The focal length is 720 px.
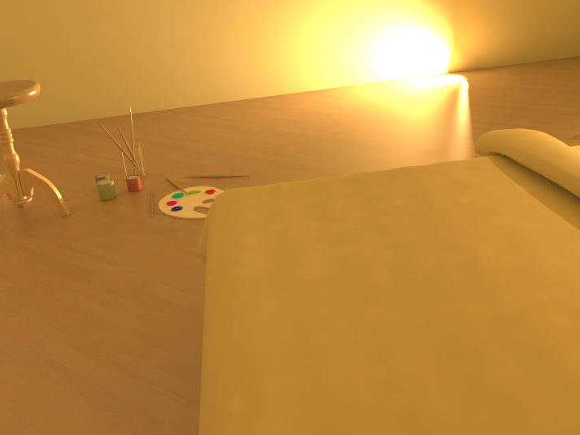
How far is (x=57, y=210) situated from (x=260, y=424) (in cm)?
230

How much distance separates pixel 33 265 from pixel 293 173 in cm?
118

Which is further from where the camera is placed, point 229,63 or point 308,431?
point 229,63

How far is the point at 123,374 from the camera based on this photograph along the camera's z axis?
72.4 inches

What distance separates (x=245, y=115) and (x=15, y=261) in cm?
192

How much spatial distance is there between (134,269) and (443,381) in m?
1.59

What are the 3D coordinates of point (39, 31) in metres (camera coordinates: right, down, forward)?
(-1.52, -1.13, 4.27)

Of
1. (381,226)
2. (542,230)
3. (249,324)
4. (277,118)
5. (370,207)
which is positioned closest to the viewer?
(249,324)

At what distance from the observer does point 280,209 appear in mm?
1633

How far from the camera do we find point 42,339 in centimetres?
204

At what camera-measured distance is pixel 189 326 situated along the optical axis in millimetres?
2027

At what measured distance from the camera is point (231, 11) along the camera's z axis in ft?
14.2

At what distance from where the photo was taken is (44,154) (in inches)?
152

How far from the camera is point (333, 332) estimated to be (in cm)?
113

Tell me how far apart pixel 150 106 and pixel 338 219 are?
3.21 metres

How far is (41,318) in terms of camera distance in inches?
84.9

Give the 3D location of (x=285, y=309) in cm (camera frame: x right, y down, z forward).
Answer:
(-1, 16, 122)

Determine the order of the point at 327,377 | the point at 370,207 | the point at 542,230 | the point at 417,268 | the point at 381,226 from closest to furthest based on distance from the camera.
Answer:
the point at 327,377 < the point at 417,268 < the point at 542,230 < the point at 381,226 < the point at 370,207

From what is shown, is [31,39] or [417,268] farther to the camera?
[31,39]

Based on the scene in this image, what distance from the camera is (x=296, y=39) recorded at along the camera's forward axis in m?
4.44

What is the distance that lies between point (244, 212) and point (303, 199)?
0.48 ft

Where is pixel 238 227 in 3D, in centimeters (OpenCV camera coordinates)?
(-11, 2, 156)

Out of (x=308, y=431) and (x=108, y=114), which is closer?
(x=308, y=431)
